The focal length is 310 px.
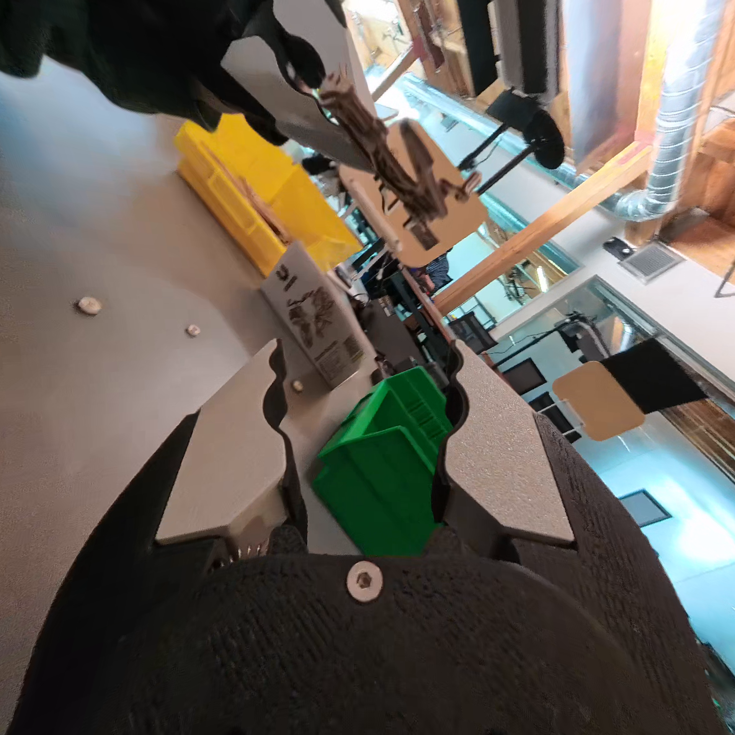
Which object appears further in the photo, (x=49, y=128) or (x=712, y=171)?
(x=712, y=171)

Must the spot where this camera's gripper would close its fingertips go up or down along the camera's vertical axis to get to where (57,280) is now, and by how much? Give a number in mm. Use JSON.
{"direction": "up", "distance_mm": 41}

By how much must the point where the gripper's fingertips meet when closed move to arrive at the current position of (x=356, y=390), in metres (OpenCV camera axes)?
(-0.016, 0.048, 0.308)

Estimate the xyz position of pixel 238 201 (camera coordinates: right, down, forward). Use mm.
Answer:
(-165, -212, 394)

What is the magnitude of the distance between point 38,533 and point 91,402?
0.066m

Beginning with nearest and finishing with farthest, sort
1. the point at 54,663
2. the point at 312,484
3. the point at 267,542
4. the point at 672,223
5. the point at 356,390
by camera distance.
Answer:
the point at 54,663
the point at 267,542
the point at 312,484
the point at 356,390
the point at 672,223

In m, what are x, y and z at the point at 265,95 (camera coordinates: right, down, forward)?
(-0.057, -0.154, 0.174)

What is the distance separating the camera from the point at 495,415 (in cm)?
8.9

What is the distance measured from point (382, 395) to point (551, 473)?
0.315 metres

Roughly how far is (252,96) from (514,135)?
499.8 centimetres

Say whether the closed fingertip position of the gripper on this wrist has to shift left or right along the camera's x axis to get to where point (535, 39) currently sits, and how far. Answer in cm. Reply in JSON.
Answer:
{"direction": "right", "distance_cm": 37.4}

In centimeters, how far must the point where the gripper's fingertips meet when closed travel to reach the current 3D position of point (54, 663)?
13.0

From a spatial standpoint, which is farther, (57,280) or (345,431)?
(345,431)

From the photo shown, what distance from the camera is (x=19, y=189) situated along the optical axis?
206 mm

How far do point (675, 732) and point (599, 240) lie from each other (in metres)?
4.899

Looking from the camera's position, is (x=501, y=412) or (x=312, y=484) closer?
(x=501, y=412)

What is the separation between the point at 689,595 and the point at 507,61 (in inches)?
152.89

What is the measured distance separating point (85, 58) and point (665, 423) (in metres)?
4.135

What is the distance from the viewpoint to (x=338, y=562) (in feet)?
0.173

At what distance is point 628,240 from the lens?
11.596ft

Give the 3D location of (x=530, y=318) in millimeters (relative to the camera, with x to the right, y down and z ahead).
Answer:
(2076, -621, 3921)

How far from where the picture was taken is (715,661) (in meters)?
2.356

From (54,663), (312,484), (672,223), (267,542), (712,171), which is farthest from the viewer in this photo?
(672,223)

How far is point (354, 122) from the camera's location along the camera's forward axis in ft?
0.458

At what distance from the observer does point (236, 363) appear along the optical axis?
280mm

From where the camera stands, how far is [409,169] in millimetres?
744

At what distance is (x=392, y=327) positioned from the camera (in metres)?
0.785
